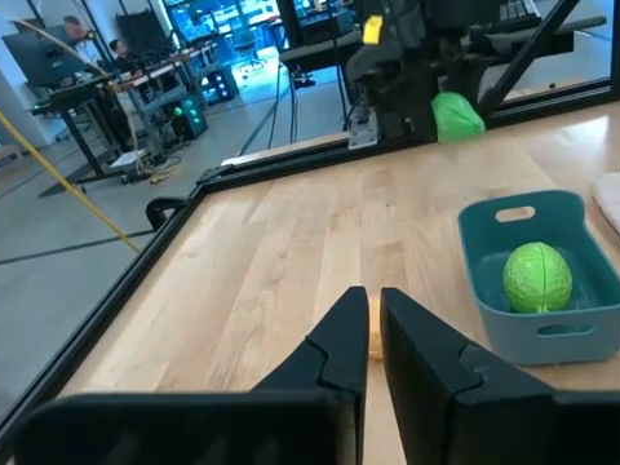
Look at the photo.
Prompt: I'd like to know the width of the container at (574, 335).
Options: 10.6 cm | 22.0 cm
Response: 10.6 cm

Prompt: Which one's further back, the container at (574, 335) or the green fruit at (536, 270)?
Options: the green fruit | the container
Response: the green fruit

